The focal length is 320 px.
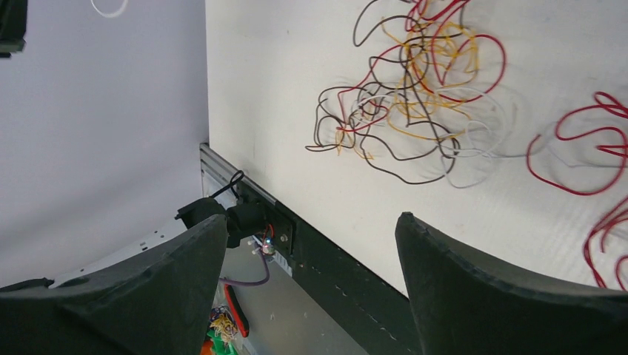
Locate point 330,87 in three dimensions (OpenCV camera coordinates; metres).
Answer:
(0.021, -0.113, 0.399)

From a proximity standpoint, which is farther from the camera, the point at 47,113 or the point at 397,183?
the point at 47,113

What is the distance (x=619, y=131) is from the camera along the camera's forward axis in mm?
204

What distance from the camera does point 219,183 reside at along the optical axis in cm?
76.2

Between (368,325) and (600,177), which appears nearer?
(600,177)

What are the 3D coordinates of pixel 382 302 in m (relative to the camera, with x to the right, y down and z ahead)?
(0.090, 0.163, 0.413)

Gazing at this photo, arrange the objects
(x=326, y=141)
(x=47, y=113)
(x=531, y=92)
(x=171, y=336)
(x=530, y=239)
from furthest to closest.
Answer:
(x=47, y=113) → (x=326, y=141) → (x=530, y=239) → (x=531, y=92) → (x=171, y=336)

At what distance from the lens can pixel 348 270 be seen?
1.492 feet

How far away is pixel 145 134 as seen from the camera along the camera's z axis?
72.6 centimetres

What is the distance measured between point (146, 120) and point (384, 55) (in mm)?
587

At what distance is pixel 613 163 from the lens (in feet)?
0.701

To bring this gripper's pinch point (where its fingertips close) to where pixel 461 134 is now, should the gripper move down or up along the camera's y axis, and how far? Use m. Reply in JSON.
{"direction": "up", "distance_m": 0.057}

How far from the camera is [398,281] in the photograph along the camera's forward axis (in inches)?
15.10

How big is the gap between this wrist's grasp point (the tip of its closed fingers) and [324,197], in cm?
31.3

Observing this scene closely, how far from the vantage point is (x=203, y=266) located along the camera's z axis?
114mm

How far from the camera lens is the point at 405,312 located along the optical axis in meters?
0.385

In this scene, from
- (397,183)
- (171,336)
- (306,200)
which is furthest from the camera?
(306,200)

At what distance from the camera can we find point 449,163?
30.4 centimetres

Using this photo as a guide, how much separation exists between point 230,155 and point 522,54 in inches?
21.89

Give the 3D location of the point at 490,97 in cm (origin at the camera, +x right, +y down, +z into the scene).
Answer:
(14.8, -6.6, 26.5)

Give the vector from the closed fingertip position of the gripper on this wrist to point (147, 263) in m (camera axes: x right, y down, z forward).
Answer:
(-0.043, 0.005, -0.064)

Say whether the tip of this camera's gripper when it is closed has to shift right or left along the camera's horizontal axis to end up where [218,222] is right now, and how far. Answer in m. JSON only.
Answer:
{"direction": "left", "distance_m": 0.038}

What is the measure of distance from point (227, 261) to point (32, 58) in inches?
22.27

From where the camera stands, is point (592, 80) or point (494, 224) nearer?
point (592, 80)

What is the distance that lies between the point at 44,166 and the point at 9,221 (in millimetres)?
133

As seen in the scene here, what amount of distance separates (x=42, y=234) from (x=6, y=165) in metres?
0.174

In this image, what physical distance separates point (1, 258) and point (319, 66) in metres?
0.767
